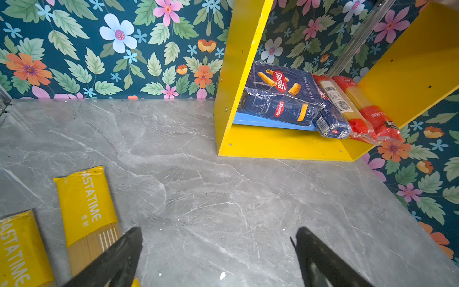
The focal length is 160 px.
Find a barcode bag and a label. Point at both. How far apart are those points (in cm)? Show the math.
Barcode bag: pixel (91, 228), depth ≈ 29.7 cm
Label: pixel (85, 197), depth ≈ 32.4 cm
Gap in the image plane ≈ 5.7 cm
Depth gap = 32.4 − 29.7 = 2.7 cm
Distance = √(gap in the image plane² + depth gap²) = √(5.7² + 2.7²) = 6.3 cm
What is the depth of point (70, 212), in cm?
30.8
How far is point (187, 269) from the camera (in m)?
0.312
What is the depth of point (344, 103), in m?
0.455
